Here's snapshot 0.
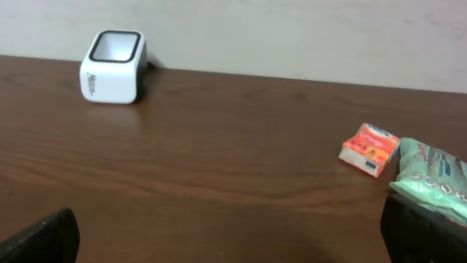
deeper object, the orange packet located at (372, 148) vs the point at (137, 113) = point at (137, 113)
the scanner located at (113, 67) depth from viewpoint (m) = 0.44
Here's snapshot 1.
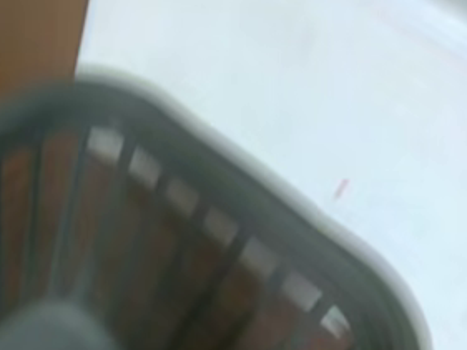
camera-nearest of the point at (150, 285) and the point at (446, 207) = point at (150, 285)
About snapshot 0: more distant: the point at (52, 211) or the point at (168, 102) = point at (168, 102)
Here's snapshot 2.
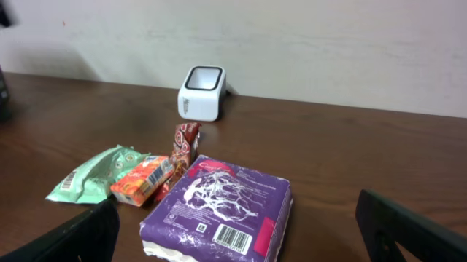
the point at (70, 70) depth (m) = 0.71
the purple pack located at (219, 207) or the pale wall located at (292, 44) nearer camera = purple pack
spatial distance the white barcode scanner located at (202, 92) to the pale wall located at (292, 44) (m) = 0.22
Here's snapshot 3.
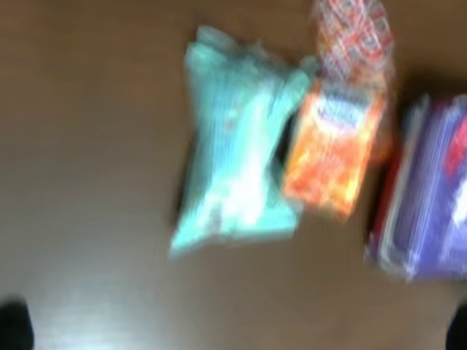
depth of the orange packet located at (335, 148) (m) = 0.29
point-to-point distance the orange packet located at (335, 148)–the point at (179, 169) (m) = 0.10
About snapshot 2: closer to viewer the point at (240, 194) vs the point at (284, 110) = point at (240, 194)
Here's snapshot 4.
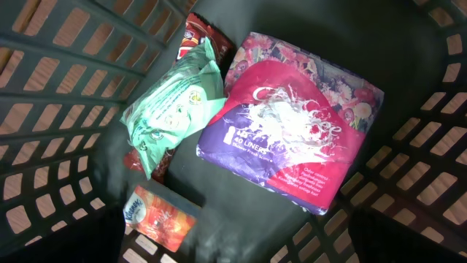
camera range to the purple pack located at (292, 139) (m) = 0.20
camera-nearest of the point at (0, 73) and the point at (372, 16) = point at (0, 73)
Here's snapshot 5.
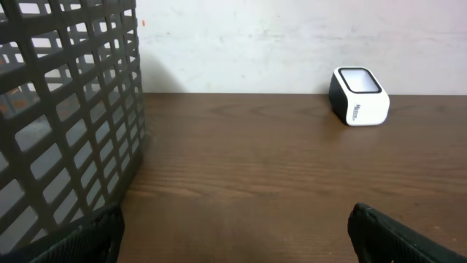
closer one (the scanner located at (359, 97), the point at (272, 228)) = point at (272, 228)
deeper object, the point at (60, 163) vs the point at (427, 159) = point at (427, 159)
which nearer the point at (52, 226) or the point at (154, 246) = point at (52, 226)
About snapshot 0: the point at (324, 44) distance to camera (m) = 0.56
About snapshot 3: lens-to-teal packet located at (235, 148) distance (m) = 0.26
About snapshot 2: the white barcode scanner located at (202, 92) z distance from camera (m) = 0.47
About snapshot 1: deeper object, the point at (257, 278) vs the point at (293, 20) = point at (293, 20)
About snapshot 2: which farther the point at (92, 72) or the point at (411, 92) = point at (92, 72)
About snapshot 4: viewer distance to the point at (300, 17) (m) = 0.24
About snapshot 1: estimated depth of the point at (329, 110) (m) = 0.54
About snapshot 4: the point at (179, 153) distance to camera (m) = 0.27
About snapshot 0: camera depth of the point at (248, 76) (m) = 0.60
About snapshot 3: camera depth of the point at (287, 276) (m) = 0.34
